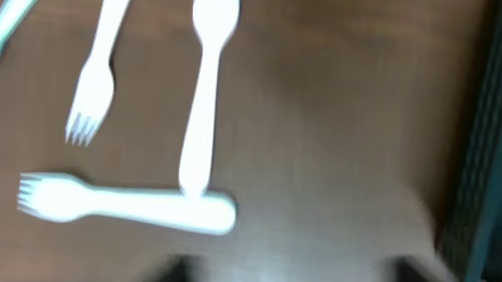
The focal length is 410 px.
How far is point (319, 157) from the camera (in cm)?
29.2
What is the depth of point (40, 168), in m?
0.298
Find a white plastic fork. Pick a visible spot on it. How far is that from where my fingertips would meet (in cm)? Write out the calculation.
Where the fingertips would meet: at (281, 276), depth ≈ 9.5 cm
White plastic fork: at (58, 198), depth ≈ 29.4 cm
Ahead = object depth - fingertip depth = 29.4 - 9.5 = 19.9 cm
Right of the fingertips ≈ -16.3 cm
Down from the fingertips ≈ 1.4 cm
Straight-line distance = sqrt(ahead^2 + right^2 + down^2) = sqrt(19.9^2 + (-16.3)^2 + 1.4^2) = 25.8 cm
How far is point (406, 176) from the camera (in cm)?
29.0
